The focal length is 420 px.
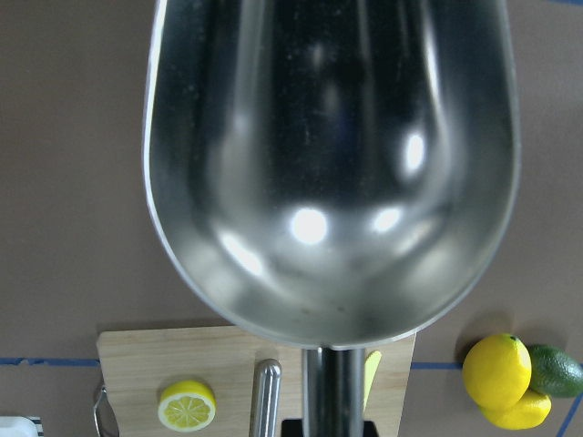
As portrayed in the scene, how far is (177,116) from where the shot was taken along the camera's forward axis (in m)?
0.146

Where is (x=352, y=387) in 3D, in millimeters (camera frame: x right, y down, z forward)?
(16, 47, 117)

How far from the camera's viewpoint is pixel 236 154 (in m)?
0.154

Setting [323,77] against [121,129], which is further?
[121,129]

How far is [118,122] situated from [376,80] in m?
0.254

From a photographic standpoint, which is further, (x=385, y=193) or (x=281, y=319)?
(x=385, y=193)

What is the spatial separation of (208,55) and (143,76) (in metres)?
0.206

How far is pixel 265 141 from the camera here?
0.510 ft

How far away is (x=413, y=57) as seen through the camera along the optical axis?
154mm

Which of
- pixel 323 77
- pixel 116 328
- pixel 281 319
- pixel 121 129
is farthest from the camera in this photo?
pixel 116 328

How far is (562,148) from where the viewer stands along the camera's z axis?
395 mm

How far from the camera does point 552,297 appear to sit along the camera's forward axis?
47.0 centimetres

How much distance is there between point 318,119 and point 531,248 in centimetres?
37.8

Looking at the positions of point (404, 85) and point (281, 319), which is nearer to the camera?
point (281, 319)

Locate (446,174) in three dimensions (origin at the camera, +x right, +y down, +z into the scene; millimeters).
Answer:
(57, -16, 156)

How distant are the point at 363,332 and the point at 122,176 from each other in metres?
0.297

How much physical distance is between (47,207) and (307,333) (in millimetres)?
327

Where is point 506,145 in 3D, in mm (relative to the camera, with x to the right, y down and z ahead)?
(80, -27, 158)

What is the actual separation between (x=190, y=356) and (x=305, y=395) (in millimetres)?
346

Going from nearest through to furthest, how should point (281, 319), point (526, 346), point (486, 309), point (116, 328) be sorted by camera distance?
point (281, 319) < point (116, 328) < point (486, 309) < point (526, 346)

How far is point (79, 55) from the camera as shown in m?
0.318

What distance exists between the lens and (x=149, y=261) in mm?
398

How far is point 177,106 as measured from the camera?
0.146 meters
